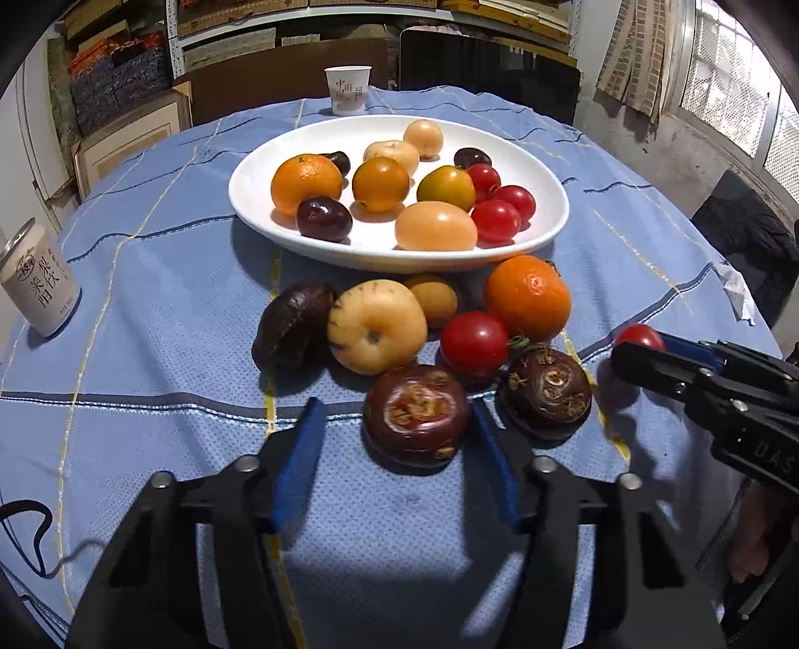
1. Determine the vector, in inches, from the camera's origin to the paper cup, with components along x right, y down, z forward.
-2.7, -14.1, 14.1
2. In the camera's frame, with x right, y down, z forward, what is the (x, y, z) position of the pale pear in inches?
-0.3, 0.0, 4.5
